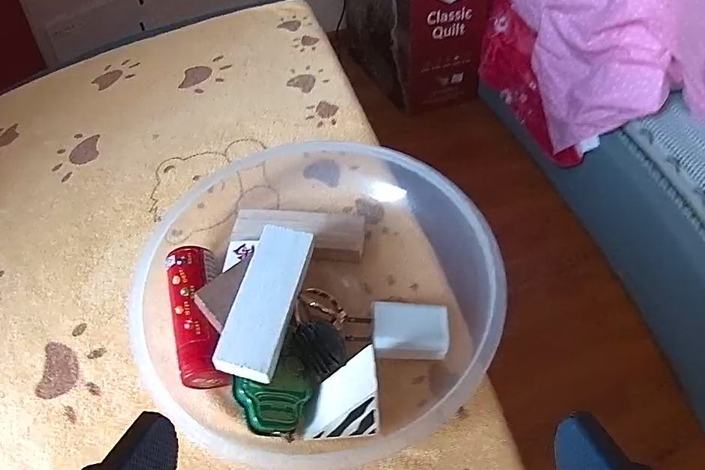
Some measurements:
Q: To pick up the wooden block near (260, 316), how wide is it across in centimeters? Leave out the unit.
A: 3.2
